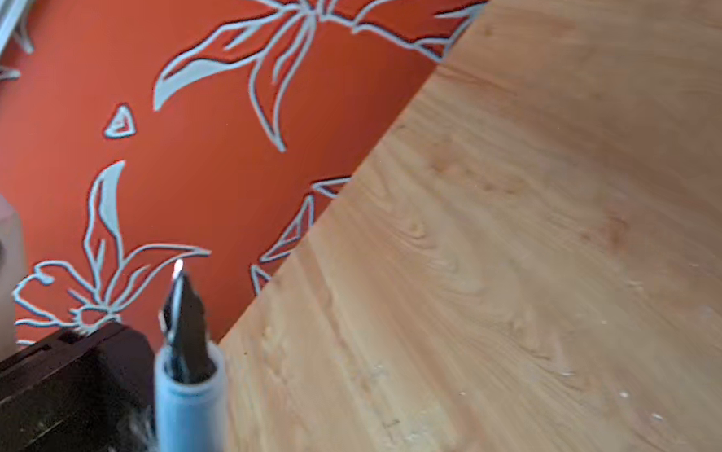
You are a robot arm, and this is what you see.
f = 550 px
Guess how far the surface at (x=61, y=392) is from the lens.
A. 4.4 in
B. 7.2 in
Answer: B.
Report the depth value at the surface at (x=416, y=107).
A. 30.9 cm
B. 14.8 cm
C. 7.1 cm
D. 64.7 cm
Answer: D.
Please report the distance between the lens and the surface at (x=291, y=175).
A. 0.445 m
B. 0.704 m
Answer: B.
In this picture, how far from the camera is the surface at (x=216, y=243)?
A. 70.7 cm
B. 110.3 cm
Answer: A.
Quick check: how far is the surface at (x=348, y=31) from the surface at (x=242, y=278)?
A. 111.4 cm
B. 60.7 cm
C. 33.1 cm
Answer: C.
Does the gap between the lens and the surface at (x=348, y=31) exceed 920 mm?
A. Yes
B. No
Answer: B.
